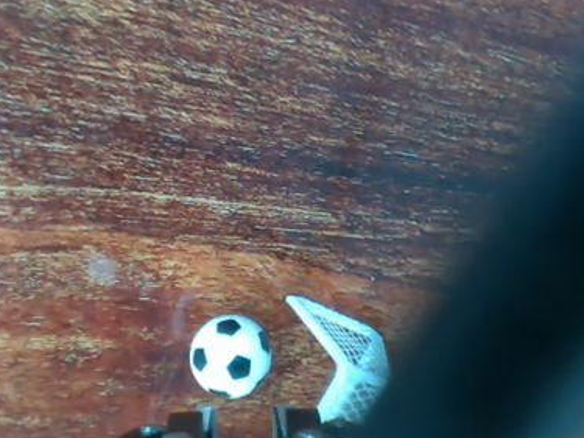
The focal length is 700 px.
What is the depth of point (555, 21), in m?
0.326
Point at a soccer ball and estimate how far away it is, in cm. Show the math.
Location: (229, 348)
Edges: (230, 315), (230, 398)
Apparent span = 398 - 315 = 83 px
Physical span ≈ 3.5 cm
Distance = focal length · physical span / apparent span = 700 · 3.5 / 83 = 29.5 cm
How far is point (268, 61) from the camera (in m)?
0.288
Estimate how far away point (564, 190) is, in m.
0.364
